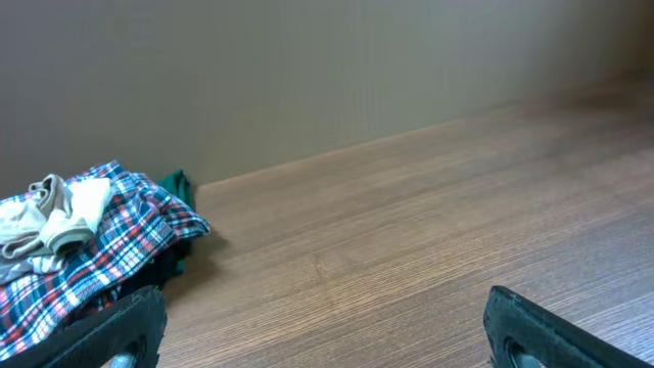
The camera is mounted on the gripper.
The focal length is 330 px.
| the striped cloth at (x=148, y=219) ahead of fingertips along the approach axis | 0.218m. |
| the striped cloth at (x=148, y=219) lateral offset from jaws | 0.184m to the left. |
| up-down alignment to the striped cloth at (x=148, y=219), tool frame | 0.109m down. |
